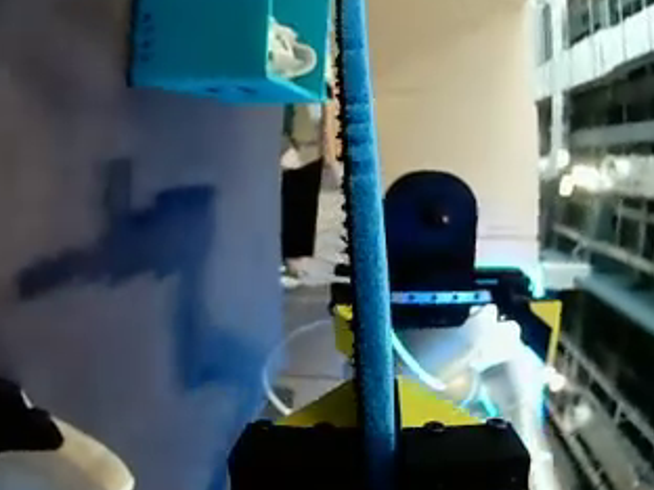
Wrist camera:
How far does the camera sit from the spot at pixel (223, 122)? Give it in mm. Reply in plain English.

Close to 629 millimeters.

Can you tell how far the spot at pixel (592, 398) is from the camera? Give it in mm. Reply in plain English.

5942 millimeters or so.

How far off is the spot at pixel (569, 405) from whoever took this picture? Give it in mm. Reply in plain English.

Roughly 6426 millimeters from the viewpoint.

Does the camera see the spot at pixel (51, 367) from a shorter distance than the spot at pixel (571, 463)?

Yep

What is the depth value of the spot at pixel (193, 132)? Give it in mm. Reply in plain English.

Close to 534 millimeters.

Report the depth value at the spot at pixel (219, 310). Give it in mm. Reply in plain English.

Roughly 675 millimeters from the viewpoint.

Measure how far the spot at pixel (571, 463) and the spot at pixel (219, 310) are from each other. Give it in mm. Reply in plain English.

That's roughly 7756 millimeters.

